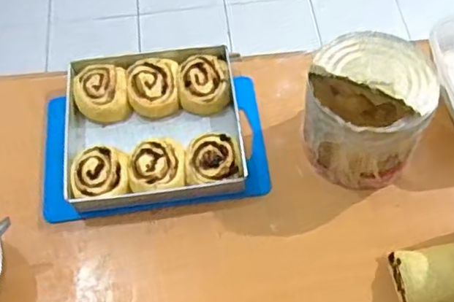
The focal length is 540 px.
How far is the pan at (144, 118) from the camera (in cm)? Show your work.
Edge pixels: (65, 128), (241, 128)
Physical span ≈ 24.2 cm
Span in pixels = 241 - 65 = 176 px
Distance = focal length × physical span / span in pixels = 540 × 24.2 / 176 = 74.2 cm
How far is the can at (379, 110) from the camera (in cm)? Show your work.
Edge pixels: (371, 31), (371, 189)
Physical span ≈ 20.2 cm
Span in pixels = 189 - 31 = 158 px
Distance = focal length × physical span / span in pixels = 540 × 20.2 / 158 = 69.0 cm
